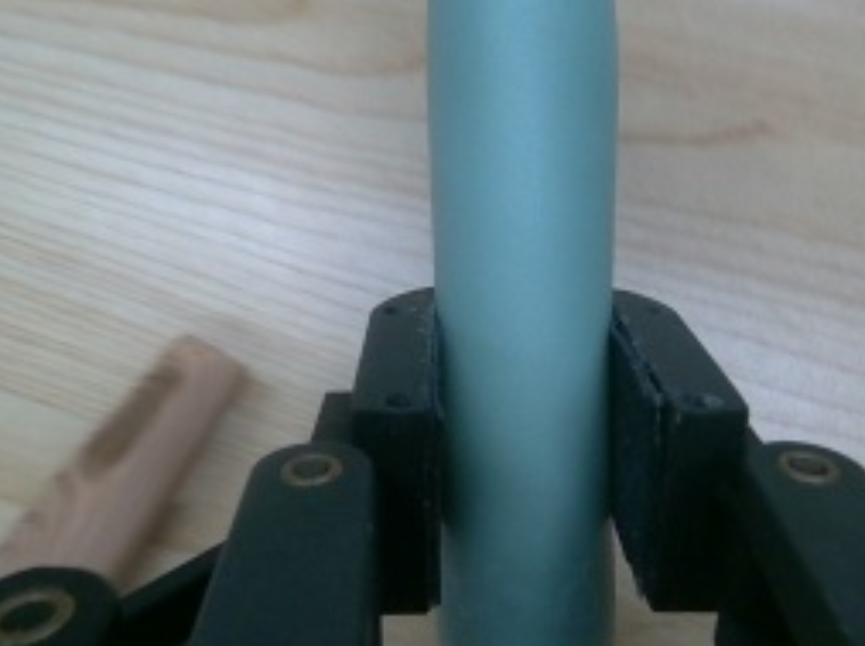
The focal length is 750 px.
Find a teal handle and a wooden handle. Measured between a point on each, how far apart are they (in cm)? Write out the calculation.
Teal handle: at (521, 15), depth: about 8.2 cm
Wooden handle: at (90, 521), depth: about 12.1 cm
Offset across the image: about 9.5 cm
Depth offset = 12.1 - 8.2 = 3.9 cm
Straight-line distance = sqrt(offset across the image^2 + depth offset^2) = sqrt(9.5^2 + 3.9^2) = 10.3 cm
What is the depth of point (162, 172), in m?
0.15
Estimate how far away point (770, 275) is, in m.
0.14
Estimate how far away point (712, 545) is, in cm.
7.8
